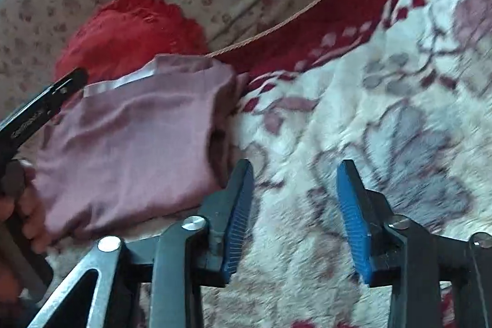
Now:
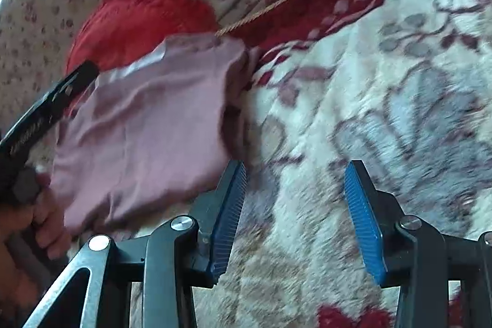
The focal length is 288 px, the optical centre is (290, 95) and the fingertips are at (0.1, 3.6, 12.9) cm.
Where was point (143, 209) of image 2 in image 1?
[127, 220]
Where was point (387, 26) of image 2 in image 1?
[371, 64]
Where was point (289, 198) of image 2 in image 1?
[268, 220]
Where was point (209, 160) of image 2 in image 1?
[194, 179]
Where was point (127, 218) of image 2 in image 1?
[109, 228]
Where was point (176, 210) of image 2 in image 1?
[157, 225]
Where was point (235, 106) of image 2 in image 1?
[221, 129]
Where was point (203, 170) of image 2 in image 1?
[188, 188]
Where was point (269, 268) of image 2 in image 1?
[247, 284]
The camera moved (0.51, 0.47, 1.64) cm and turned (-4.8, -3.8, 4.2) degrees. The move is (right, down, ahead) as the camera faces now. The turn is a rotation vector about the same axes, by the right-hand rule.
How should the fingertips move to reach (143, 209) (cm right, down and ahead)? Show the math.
Match in image 1: (127, 220)
Lens distortion: too large to triangulate
Depth by eye ≈ 26.5 cm
Right of the camera ≈ -15.9 cm
Down from the camera ≈ 12.4 cm
From the fingertips = (right, down, depth) - fingertips = (-15.9, 12.4, 26.5) - (0.1, 3.6, 12.9) = (-16.0, 8.8, 13.6) cm
Between the fingers? no
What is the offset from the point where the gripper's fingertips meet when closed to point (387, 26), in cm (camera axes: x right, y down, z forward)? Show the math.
Match in image 1: (371, 64)
Lens distortion: small
Without the rotation = (371, 64) rotated by (4.8, 3.8, -4.2) degrees = (390, 32)
Shift in y = 32 - 26 = 6 px, too small to triangulate
Depth by eye ≈ 30.6 cm
Right of the camera ≈ 11.0 cm
Down from the camera ≈ -7.7 cm
From the fingertips = (right, down, depth) - fingertips = (11.0, -7.7, 30.6) - (0.1, 3.6, 12.9) = (10.9, -11.3, 17.7) cm
Between the fingers? no
